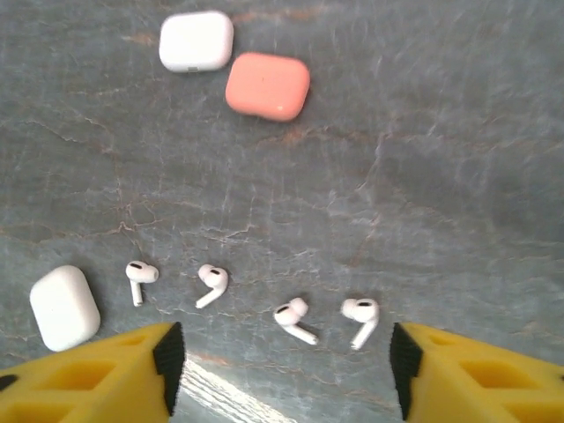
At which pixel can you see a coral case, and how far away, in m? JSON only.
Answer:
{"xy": [267, 85], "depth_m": 0.241}

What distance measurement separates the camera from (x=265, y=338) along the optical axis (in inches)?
9.25

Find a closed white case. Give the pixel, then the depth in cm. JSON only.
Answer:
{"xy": [196, 41], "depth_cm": 26.0}

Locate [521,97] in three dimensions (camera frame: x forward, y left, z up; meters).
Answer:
(0.223, -0.154, 0.073)

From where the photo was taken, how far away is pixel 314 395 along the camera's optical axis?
0.223m

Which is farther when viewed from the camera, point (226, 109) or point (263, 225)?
point (226, 109)

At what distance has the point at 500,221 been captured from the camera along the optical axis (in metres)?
0.215

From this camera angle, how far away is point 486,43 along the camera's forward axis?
23.3cm

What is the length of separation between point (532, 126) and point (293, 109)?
15.6 cm

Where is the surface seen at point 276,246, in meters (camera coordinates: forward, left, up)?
(0.243, 0.007, -0.027)

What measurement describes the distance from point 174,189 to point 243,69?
10.4 cm

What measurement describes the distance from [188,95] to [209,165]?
0.063 m

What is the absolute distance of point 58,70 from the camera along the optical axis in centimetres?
31.2

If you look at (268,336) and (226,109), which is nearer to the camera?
(268,336)

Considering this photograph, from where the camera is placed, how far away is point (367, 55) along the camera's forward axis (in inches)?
9.85

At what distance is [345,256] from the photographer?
0.761 ft

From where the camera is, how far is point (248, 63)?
24.7 centimetres

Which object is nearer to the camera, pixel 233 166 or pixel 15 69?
pixel 233 166

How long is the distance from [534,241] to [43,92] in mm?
408
